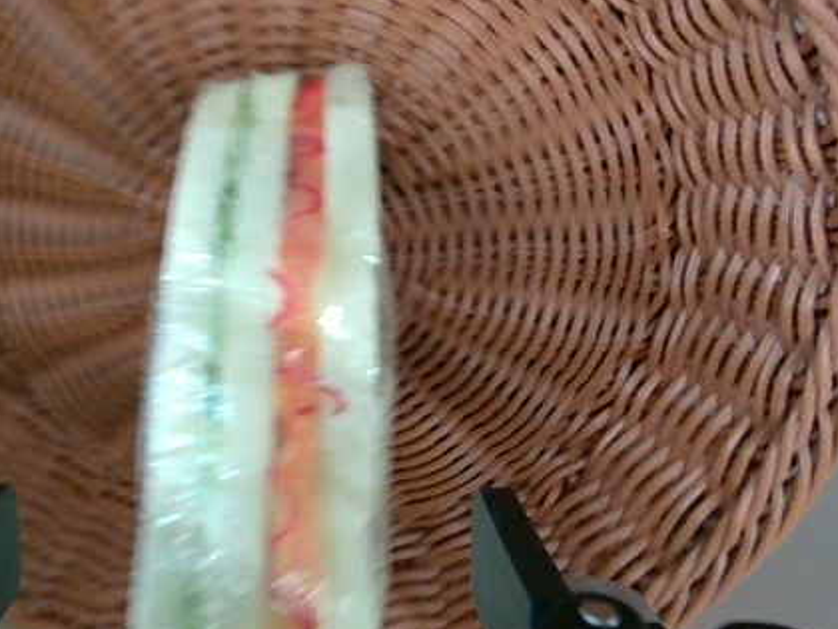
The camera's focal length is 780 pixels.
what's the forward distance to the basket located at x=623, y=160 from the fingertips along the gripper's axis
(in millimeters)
63 millimeters.
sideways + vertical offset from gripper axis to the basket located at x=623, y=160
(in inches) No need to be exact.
4 inches to the right and 3 inches up.
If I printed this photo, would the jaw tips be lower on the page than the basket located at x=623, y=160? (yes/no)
Yes.
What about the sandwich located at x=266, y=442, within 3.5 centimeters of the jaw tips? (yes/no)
Yes.
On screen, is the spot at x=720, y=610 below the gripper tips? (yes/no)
Yes.
